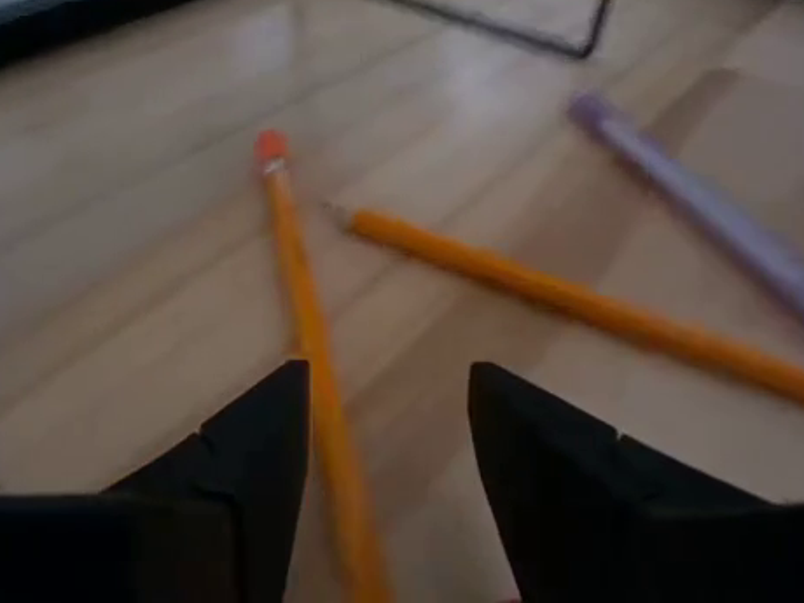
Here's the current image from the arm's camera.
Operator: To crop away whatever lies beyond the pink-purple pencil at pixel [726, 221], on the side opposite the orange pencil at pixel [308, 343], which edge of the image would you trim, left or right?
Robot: right
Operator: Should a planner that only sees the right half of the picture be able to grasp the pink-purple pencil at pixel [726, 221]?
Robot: yes
